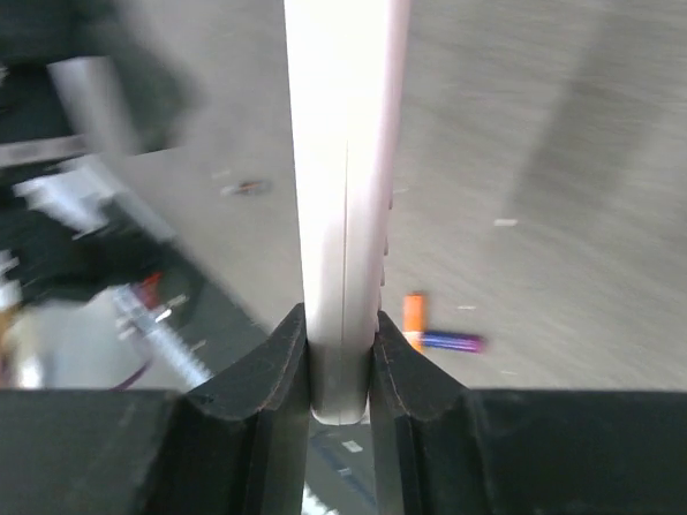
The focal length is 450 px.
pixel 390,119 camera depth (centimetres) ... 7.4
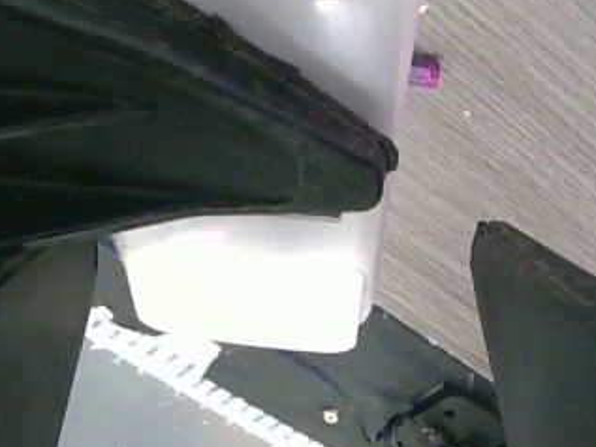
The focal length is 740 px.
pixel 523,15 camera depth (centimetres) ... 26.5
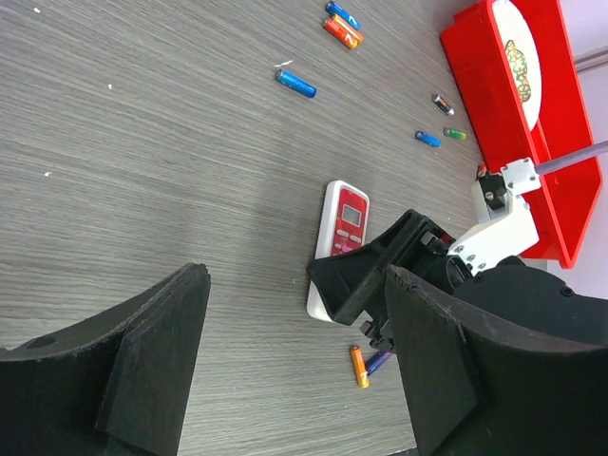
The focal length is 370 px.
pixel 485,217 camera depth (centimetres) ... 25.6
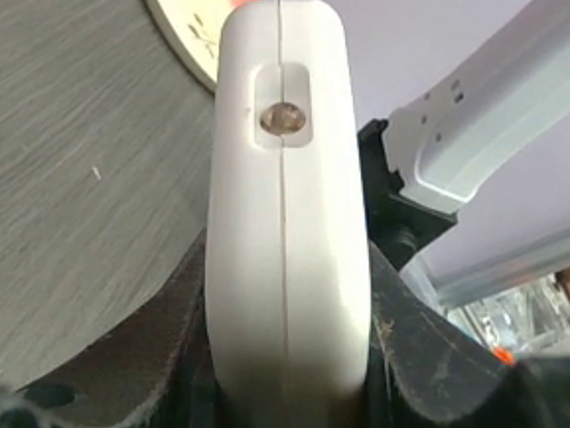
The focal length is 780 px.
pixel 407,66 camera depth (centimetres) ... 81.0
